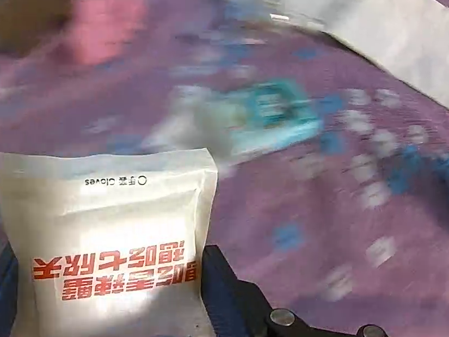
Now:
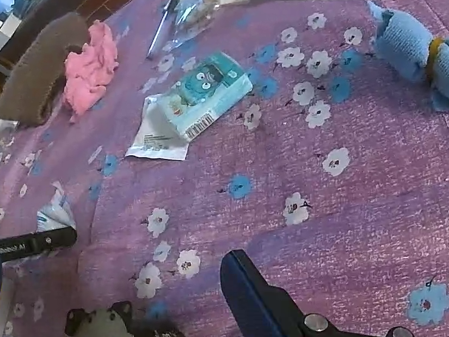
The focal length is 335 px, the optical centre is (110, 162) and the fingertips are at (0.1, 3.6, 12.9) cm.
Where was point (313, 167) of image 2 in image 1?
[360, 246]
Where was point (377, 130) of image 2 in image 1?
[419, 236]
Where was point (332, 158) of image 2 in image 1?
[379, 245]
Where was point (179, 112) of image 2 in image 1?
[237, 128]
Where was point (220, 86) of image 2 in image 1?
[288, 121]
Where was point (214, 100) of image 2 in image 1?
[280, 133]
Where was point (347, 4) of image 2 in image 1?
[417, 98]
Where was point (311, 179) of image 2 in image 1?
[357, 258]
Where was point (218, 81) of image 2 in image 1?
[286, 115]
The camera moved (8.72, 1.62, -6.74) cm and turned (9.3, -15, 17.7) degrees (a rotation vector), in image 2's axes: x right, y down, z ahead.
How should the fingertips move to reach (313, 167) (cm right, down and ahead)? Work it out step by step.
In image 1: (360, 246)
Lens distortion: too large to triangulate
Depth ≈ 17.9 cm
Right of the camera ≈ 12.5 cm
Down from the camera ≈ 0.3 cm
Offset = (right, down, depth) - fingertips = (12.5, 0.3, 17.9) - (0.1, 3.6, 12.9) = (12.4, -3.3, 5.0) cm
Is that point where the fingertips would close? no
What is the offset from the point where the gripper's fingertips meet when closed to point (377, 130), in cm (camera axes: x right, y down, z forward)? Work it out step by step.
In image 1: (419, 236)
Lens distortion: too large to triangulate
Depth ≈ 15.1 cm
Right of the camera ≈ 15.9 cm
Down from the camera ≈ -1.9 cm
Offset = (right, down, depth) - fingertips = (15.9, -1.9, 15.1) - (0.1, 3.6, 12.9) = (15.8, -5.5, 2.2) cm
Is that point where the fingertips would close? no
